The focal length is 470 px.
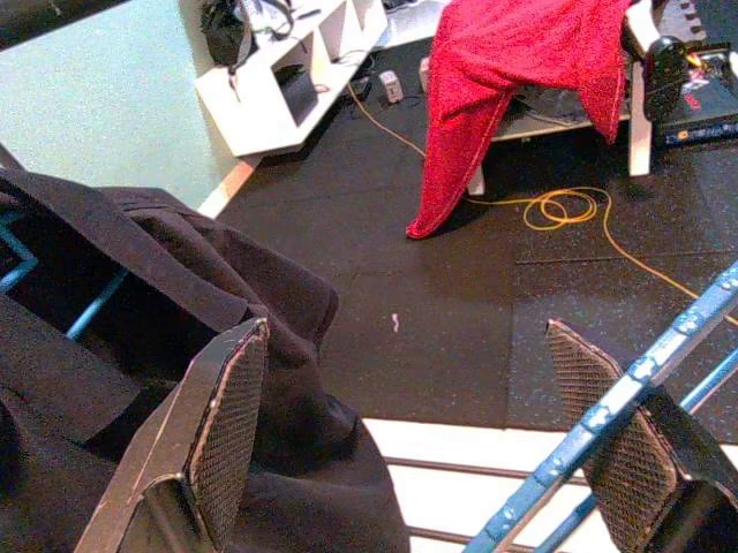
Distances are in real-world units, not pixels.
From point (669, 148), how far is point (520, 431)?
95.5 cm

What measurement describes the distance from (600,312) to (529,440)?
1.067ft

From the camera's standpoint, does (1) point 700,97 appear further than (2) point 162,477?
Yes

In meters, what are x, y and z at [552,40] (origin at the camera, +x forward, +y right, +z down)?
(1.007, 0.400, -0.498)

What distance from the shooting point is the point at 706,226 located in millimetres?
1057

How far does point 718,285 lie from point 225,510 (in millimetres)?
127

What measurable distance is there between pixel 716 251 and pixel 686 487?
1.168 m

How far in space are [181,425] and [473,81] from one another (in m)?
1.122

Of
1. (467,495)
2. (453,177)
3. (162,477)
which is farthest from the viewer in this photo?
(453,177)

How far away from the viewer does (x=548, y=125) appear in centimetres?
124.4

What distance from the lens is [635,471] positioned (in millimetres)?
76

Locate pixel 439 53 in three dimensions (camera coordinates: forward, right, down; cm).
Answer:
(113.7, 17.5, -53.0)

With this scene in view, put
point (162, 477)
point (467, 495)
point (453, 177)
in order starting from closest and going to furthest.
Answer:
point (162, 477) → point (467, 495) → point (453, 177)

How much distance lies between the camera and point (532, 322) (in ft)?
3.357

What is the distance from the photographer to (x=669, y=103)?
36.45 inches

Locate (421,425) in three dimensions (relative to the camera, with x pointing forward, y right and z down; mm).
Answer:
(935, 107, 308)

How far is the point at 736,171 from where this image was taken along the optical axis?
45.41 inches

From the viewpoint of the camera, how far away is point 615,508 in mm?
85

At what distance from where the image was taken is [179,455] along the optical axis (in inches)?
2.72

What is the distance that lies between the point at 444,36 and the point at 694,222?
2.522 feet

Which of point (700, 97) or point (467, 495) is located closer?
point (467, 495)

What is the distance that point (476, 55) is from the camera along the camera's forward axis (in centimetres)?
106.5

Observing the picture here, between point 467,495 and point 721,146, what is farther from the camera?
point 721,146
